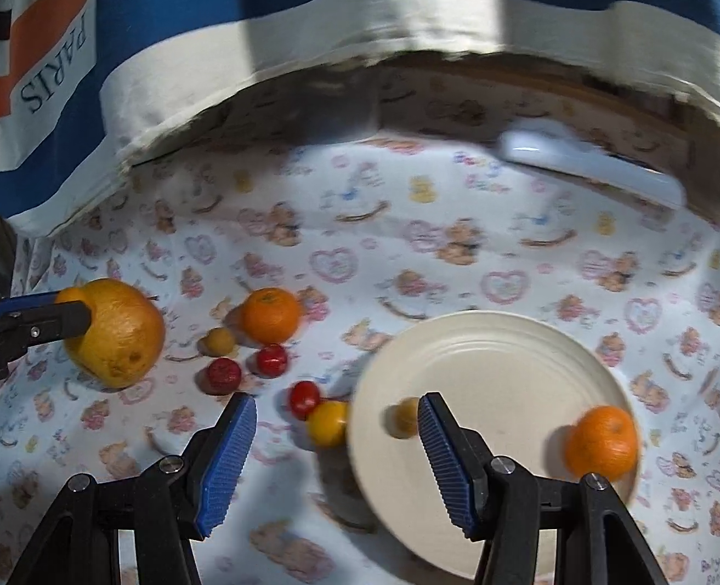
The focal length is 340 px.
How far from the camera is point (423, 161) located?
0.669 ft

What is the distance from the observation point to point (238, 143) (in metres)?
0.246

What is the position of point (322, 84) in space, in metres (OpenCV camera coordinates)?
(-0.024, -0.145, 0.201)

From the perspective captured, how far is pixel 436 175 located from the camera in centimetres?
20.5

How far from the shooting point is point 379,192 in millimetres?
221

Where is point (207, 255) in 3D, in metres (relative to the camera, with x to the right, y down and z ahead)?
(-0.143, -0.037, 0.294)

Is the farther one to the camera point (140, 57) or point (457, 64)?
point (457, 64)

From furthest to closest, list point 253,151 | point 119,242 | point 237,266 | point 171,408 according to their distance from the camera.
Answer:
point 119,242 → point 237,266 → point 253,151 → point 171,408

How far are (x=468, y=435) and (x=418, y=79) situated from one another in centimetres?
31.4

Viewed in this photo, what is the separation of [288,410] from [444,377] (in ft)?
0.365

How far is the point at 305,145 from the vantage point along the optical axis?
22.5cm

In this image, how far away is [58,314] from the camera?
0.118 metres

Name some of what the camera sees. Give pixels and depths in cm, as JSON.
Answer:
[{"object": "grapefruit", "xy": [118, 334], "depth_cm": 19.0}, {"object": "small tan fruit", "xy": [404, 417], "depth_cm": 19.0}, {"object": "cream plate", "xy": [497, 380], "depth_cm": 22.1}, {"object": "bear-print cloth", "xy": [447, 249], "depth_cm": 23.4}, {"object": "yellow tomato", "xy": [328, 424], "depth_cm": 18.2}]

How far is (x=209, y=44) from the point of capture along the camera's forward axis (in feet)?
0.420

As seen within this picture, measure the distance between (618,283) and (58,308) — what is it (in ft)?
1.200

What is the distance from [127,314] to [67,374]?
141 millimetres

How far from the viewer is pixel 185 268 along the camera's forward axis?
0.309m

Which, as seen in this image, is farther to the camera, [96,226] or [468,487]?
[96,226]
